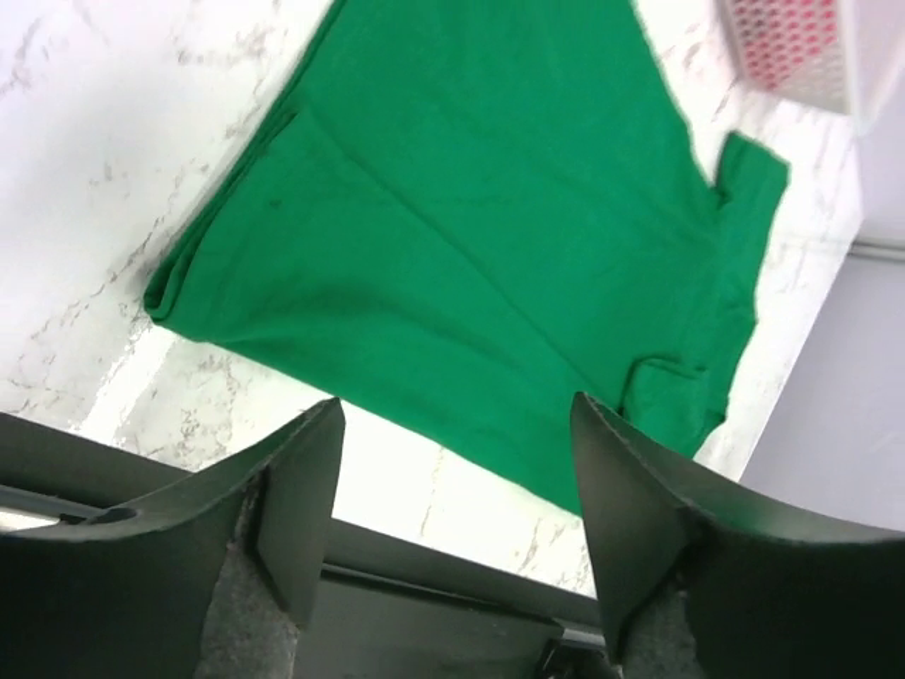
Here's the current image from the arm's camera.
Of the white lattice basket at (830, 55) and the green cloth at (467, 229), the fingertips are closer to the green cloth.
